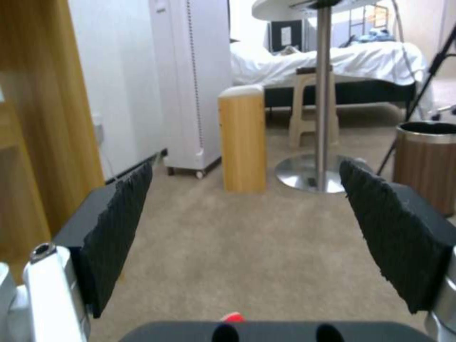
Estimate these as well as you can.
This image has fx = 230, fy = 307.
width (the wooden stool at pixel (241, 103)) = 0.234 m
